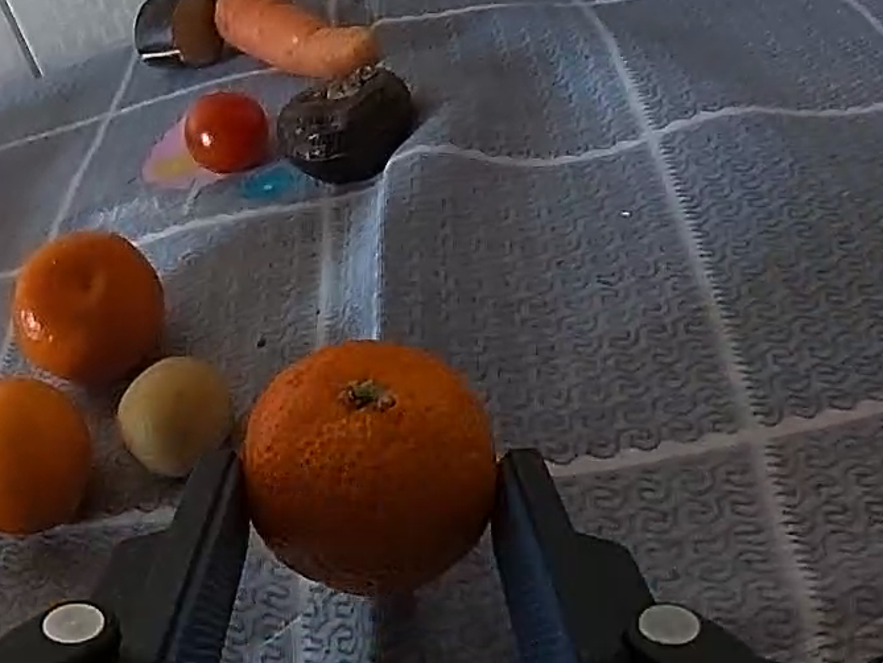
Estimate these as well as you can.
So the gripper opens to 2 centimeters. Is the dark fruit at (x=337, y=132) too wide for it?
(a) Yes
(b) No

a

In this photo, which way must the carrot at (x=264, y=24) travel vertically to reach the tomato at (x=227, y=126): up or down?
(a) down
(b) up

a

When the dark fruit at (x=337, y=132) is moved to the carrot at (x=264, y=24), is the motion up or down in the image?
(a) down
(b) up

b

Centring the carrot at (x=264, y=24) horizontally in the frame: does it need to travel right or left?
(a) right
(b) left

a

